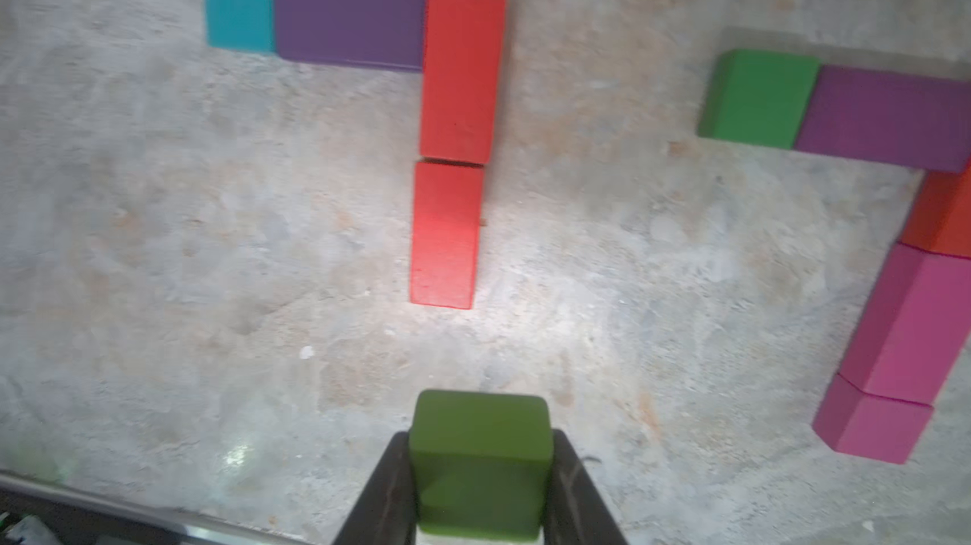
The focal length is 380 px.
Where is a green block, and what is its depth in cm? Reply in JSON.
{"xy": [479, 436], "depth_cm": 8.1}
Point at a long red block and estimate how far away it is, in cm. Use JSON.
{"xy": [464, 25], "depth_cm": 14.6}
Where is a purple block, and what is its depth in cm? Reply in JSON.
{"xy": [909, 120], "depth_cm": 13.9}
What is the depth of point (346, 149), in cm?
17.9
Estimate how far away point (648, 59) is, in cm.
15.8
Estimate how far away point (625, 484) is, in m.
0.206
